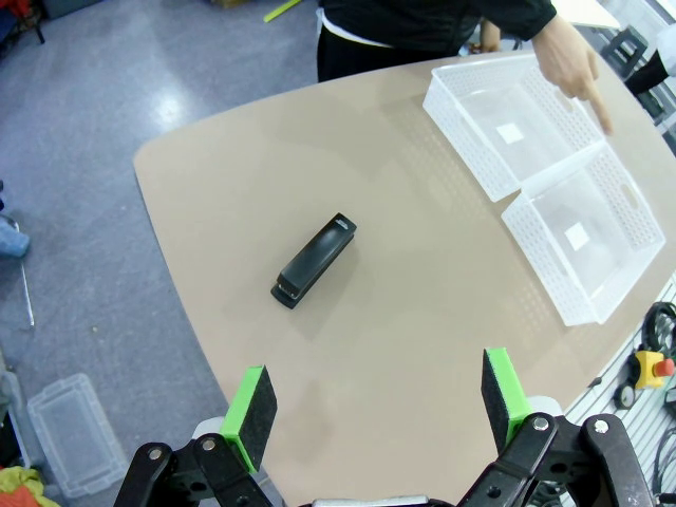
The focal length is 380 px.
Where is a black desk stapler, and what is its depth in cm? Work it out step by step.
Position in the image: (315, 258)
Edges: (278, 300), (347, 218)
Size in pixels = sqrt((347 - 278)^2 + (300 - 218)^2) = 107 px
True size ≈ 11.9 cm
Distance from the camera = focal length * true size / size in pixels = 380 * 11.9 / 107 = 42.3 cm
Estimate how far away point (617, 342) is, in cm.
49.7
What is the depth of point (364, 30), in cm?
62.2
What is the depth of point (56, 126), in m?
1.43
